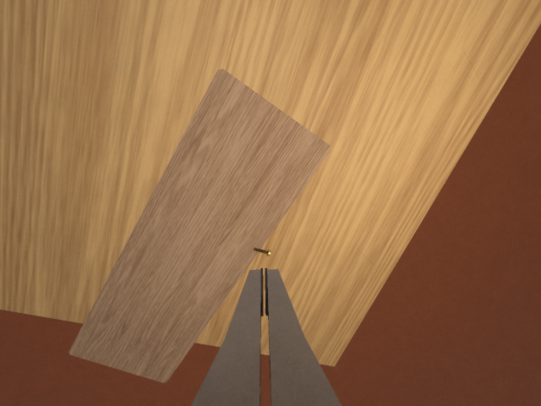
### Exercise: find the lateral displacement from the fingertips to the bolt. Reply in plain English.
Maybe 0.005 m to the right.

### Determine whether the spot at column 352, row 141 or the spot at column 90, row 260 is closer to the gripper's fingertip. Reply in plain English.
The spot at column 352, row 141.

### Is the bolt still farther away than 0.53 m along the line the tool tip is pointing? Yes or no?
no

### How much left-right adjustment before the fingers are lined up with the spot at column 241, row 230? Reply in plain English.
That's 0.038 m to the left.

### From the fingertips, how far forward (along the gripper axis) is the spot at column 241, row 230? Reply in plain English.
Still 0.283 m.

